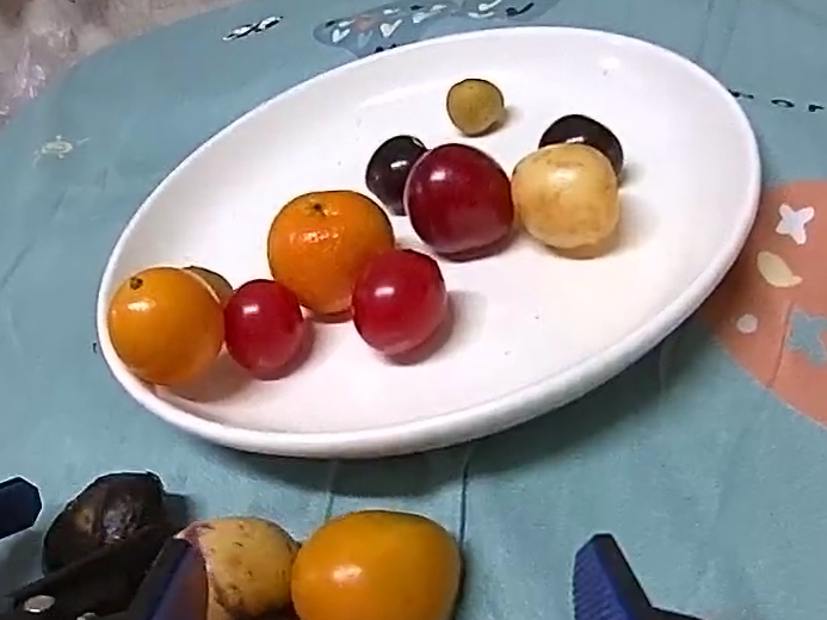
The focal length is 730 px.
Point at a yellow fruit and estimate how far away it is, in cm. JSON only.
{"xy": [375, 584], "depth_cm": 16.0}
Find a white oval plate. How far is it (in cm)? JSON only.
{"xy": [539, 326], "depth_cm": 23.2}
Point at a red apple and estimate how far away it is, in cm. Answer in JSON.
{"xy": [461, 208], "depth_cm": 24.6}
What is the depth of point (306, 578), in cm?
16.7
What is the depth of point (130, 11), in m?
1.139
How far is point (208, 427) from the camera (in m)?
0.203
